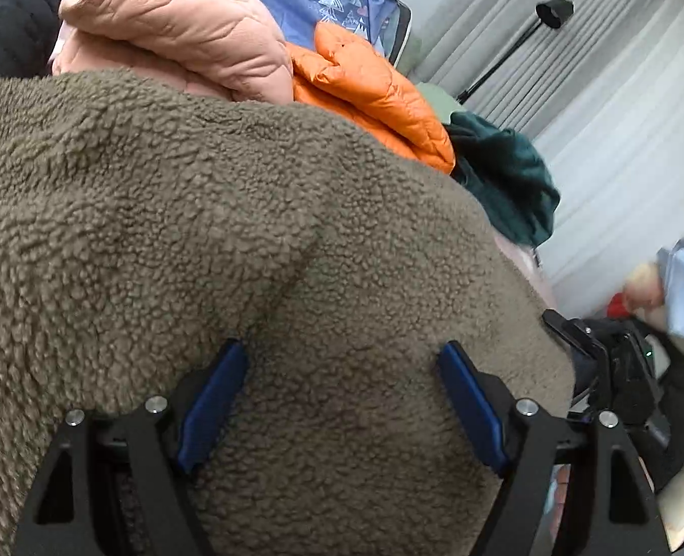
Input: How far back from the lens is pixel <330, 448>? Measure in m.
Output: 0.097
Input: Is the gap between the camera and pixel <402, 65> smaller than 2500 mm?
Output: Yes
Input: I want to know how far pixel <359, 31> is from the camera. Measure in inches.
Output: 37.8
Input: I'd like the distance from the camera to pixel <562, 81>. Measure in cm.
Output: 81.7
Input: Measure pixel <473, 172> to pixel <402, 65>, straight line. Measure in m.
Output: 1.146
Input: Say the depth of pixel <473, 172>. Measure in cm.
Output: 47.4
